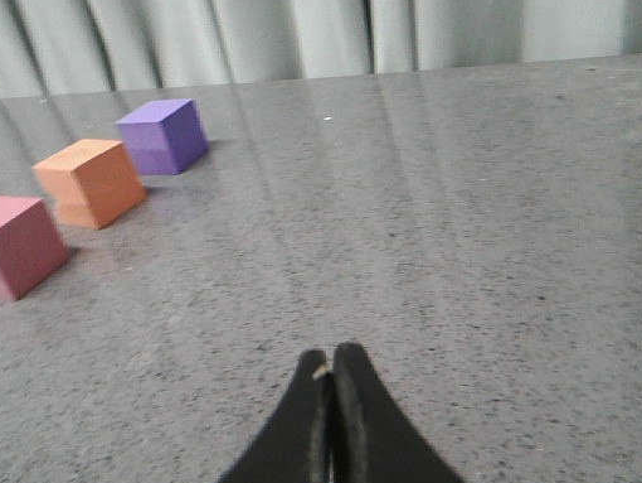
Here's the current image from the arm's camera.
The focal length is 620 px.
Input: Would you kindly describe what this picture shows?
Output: A dark gripper reaches over a speckled grey surface, with pink-red, orange and purple blocks along the left side and a pale, pleated curtain-like backdrop behind.
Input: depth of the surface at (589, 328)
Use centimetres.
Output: The depth of the surface at (589, 328) is 33.4cm.
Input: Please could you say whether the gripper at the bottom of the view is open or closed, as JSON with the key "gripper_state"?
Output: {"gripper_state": "closed"}
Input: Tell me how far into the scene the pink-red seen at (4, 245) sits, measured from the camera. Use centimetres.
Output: Along the camera's viewing axis, the pink-red seen at (4, 245) is 48.0cm out.
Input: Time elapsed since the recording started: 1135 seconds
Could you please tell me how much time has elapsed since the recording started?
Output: 1135 seconds
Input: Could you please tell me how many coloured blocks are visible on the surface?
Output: Three blocks
